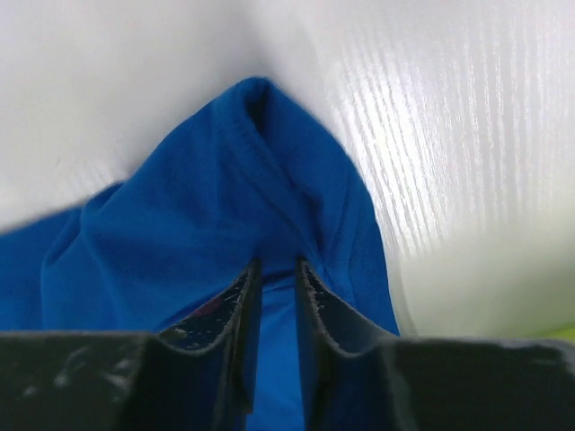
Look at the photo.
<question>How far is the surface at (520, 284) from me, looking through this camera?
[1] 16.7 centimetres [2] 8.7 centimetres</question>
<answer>1</answer>
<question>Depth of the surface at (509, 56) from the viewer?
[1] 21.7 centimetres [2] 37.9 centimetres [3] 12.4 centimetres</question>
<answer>3</answer>
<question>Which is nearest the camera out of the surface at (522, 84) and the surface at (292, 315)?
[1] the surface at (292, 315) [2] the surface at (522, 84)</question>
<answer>2</answer>
